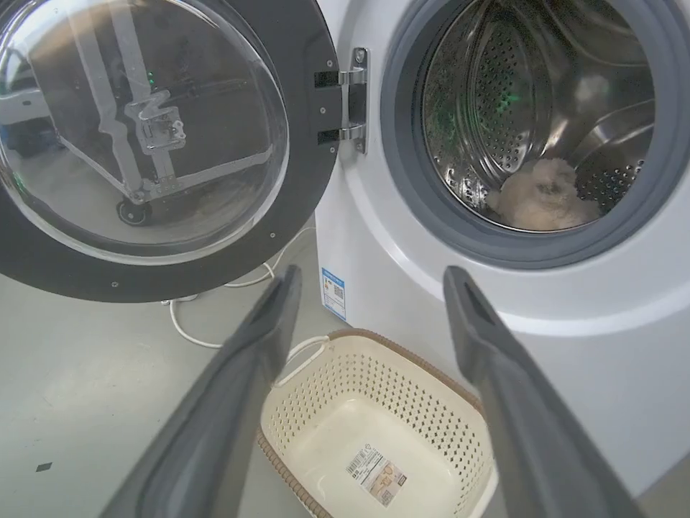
<question>Could you estimate how far point column 49, row 380 is from the camera?</question>
<answer>Point column 49, row 380 sits about 705 mm away.</answer>
<question>How far does point column 356, row 301 lie from the point of view of this shot?</question>
<answer>692 mm from the camera.</answer>
<question>What is the depth value of point column 403, row 267?</question>
<answer>The depth is 556 mm.</answer>
<question>Along the viewing direction, how far away is point column 538, row 152?</question>
<answer>Around 695 mm.</answer>
<question>Can you tell if point column 144, row 288 is closer to the camera than point column 19, row 91? (yes/no)</question>
<answer>no</answer>
<question>What distance is there between point column 19, row 91 and point column 507, row 200?</question>
<answer>I get 664 mm.</answer>
